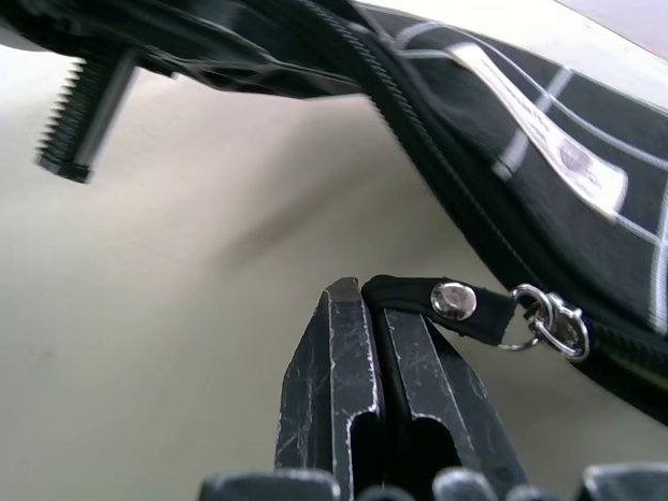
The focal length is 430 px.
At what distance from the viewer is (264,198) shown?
0.18m

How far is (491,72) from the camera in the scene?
0.351 ft

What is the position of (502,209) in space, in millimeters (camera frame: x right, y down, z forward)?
(34, -8, 86)

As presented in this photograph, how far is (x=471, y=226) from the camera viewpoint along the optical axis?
89 millimetres

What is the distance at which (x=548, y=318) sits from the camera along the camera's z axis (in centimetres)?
7.6

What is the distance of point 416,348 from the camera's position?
6.8 centimetres

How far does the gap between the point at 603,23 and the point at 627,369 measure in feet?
0.62

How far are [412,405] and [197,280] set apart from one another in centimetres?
12.8

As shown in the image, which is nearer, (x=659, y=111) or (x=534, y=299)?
(x=534, y=299)

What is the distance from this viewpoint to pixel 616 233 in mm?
96

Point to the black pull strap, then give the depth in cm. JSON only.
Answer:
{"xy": [414, 297], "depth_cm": 7.8}

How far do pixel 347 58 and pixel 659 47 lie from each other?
17.4 centimetres

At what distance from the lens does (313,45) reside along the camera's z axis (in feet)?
0.30

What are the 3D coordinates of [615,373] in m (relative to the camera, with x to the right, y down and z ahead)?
(0.052, 0.023, 0.079)

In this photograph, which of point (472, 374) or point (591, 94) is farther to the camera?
point (591, 94)

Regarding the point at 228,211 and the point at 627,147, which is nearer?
the point at 627,147

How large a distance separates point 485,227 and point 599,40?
165mm

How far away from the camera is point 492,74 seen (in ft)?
0.35
